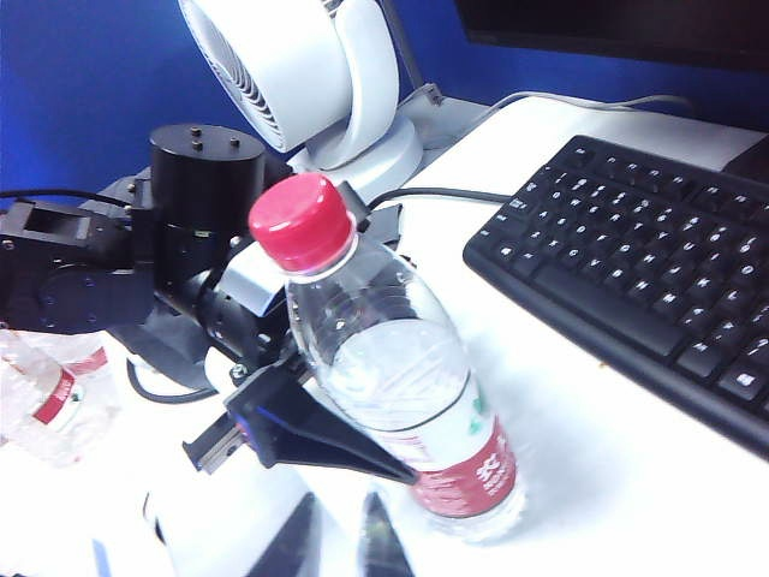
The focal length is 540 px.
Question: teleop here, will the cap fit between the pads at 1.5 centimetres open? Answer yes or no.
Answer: no

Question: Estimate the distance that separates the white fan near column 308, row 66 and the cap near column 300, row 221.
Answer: about 43.8 centimetres

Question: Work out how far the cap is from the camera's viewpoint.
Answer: about 16.6 centimetres

